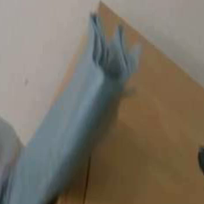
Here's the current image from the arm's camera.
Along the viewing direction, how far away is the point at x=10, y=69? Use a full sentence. The range from the camera to the point at x=10, y=69 is 426 mm.
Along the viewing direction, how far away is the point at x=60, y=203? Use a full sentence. The range from the camera to the point at x=60, y=203 is 127 mm.
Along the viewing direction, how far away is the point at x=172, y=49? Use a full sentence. The range from the camera to the point at x=172, y=49 is 402 mm.
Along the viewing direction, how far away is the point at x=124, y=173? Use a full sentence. The range from the camera to the point at x=124, y=173 is 169 mm.
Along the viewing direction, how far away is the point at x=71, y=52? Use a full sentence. The range from the camera to the point at x=71, y=52 is 411 mm.
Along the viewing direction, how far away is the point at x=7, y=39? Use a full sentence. The range from the camera to the point at x=7, y=39 is 409 mm.
